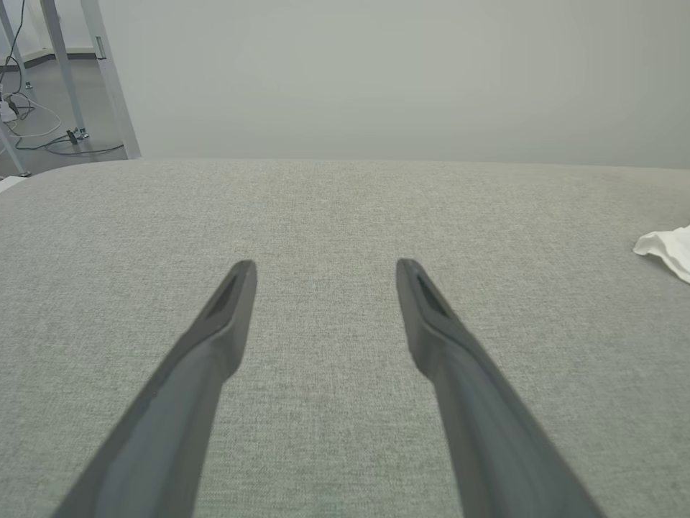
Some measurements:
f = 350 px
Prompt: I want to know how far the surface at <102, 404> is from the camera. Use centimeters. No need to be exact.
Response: Approx. 17 centimeters

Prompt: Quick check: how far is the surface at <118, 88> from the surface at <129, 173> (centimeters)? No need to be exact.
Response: Approx. 32 centimeters

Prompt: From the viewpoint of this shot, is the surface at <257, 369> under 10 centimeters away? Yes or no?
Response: No

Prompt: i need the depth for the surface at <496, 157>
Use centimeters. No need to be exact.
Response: Approx. 67 centimeters

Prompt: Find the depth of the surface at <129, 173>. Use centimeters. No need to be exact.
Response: Approx. 36 centimeters

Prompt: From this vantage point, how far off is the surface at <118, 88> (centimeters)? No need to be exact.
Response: Approx. 55 centimeters

